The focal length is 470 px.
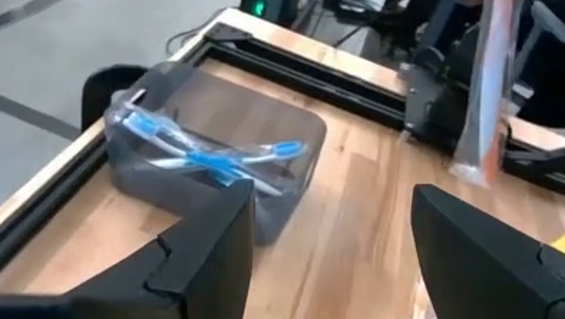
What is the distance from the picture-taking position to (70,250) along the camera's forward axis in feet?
1.31

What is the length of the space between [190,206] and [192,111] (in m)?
0.13

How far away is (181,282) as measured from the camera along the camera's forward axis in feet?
0.21

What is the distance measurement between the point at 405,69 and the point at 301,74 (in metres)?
0.21

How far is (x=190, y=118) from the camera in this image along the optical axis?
530 mm

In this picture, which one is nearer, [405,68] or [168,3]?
[405,68]

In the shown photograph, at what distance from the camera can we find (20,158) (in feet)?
5.13

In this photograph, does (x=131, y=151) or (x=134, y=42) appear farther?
(x=134, y=42)

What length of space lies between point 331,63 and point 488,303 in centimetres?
72.2

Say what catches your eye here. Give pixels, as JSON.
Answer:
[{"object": "clear bin", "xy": [214, 157]}, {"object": "pink-orange accent", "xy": [492, 40]}]

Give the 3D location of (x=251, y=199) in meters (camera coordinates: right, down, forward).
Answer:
(-0.006, 0.008, 0.099)

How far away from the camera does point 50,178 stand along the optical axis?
16.98 inches

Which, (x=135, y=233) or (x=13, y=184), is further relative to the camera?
(x=13, y=184)

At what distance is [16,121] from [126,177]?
1489 millimetres

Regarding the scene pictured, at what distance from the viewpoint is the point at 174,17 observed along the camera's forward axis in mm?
2588

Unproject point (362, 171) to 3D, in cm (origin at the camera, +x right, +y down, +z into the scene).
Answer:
(10.0, 1.5, 58.3)

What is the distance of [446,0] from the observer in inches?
60.58

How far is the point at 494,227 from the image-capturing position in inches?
3.18
